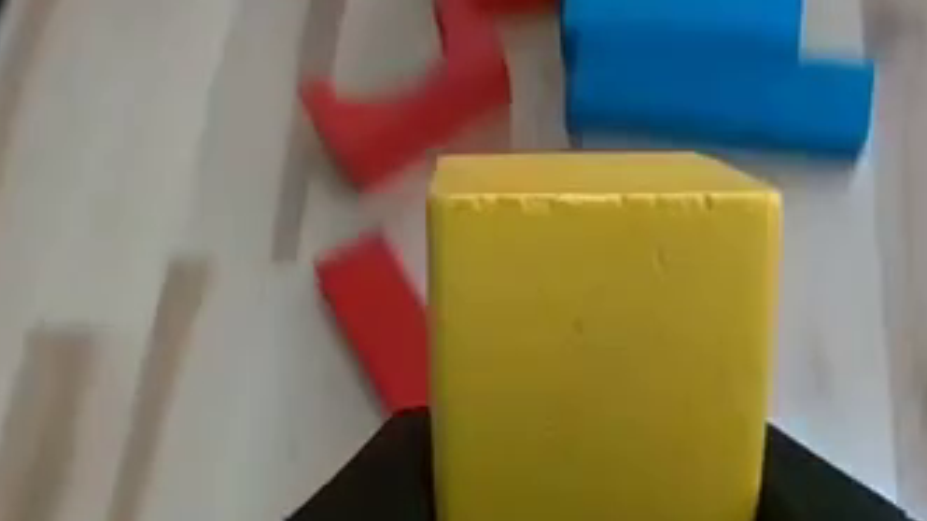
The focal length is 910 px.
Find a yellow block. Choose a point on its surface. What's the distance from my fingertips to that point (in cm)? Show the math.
Where the fingertips would meet: pixel (554, 454), depth ~ 10.9 cm
Yellow block: pixel (603, 435), depth ~ 7.9 cm
Ahead = object depth - fingertip depth = 7.9 - 10.9 = -3.0 cm
Right of the fingertips ~ 0.1 cm
Down from the fingertips ~ -0.7 cm
Total distance = sqrt(ahead**2 + right**2 + down**2) = sqrt((-3.0)**2 + 0.1**2 + (-0.7)**2) = 3.1 cm
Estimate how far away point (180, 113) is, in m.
0.323
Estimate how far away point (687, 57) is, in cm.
28.3
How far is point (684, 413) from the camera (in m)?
0.078
